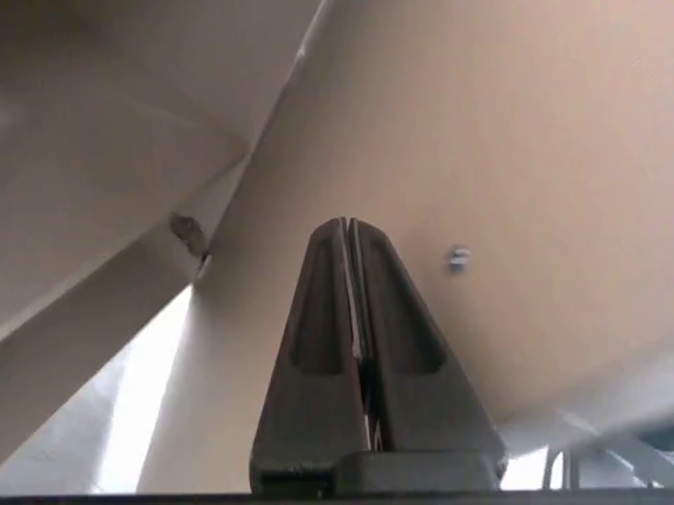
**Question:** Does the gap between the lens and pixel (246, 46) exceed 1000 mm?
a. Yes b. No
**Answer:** b

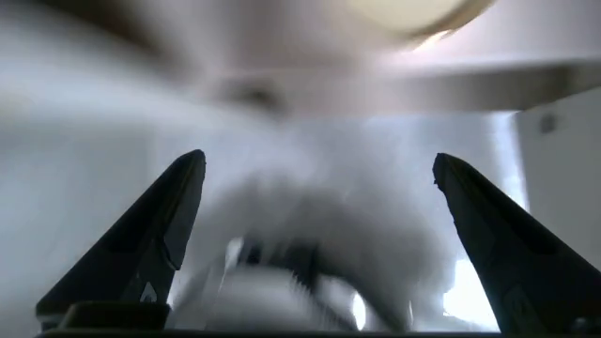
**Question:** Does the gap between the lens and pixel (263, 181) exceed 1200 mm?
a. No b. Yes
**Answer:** a

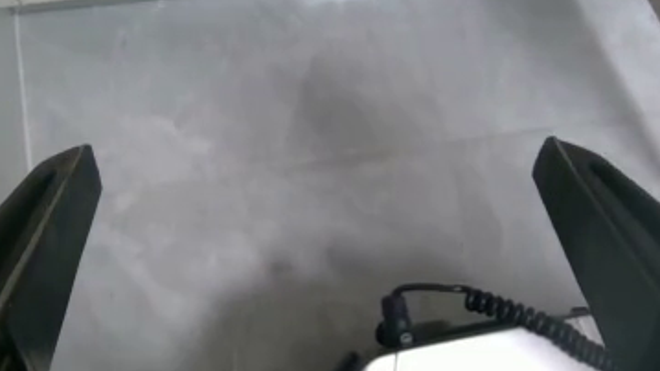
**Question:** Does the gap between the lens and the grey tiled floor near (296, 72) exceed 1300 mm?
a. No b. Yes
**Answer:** a

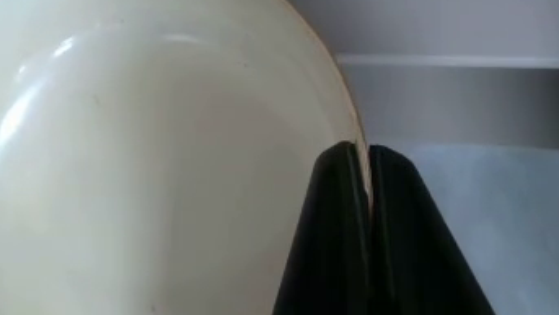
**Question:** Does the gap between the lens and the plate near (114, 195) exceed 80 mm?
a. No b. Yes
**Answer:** b

